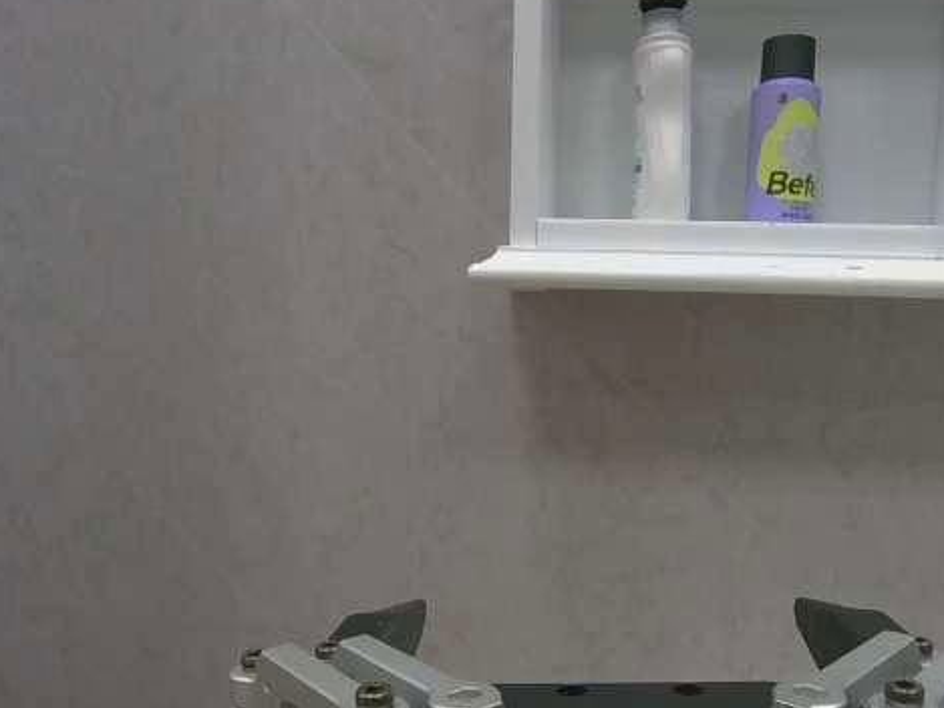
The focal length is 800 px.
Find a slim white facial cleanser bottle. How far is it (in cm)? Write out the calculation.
Location: (663, 51)
Edges: (637, 105), (691, 105)
Size in pixels = 691 − 637 = 54 px
Real size ≈ 3.5 cm
Distance = focal length × real size / size in pixels = 800 × 3.5 / 54 = 51.9 cm
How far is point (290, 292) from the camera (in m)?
0.620
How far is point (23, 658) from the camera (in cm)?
70.1
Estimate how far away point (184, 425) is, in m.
0.648
